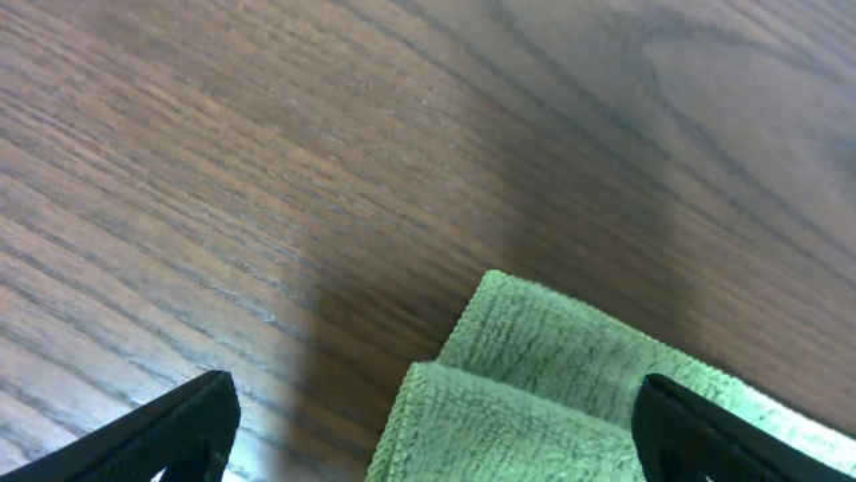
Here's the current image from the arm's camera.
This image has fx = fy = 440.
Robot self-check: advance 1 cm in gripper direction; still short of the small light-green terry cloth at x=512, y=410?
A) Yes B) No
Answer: A)
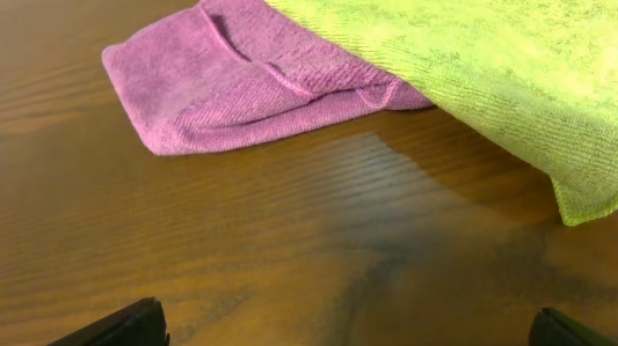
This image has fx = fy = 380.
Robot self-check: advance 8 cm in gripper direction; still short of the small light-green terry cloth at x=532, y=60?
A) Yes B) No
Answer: A)
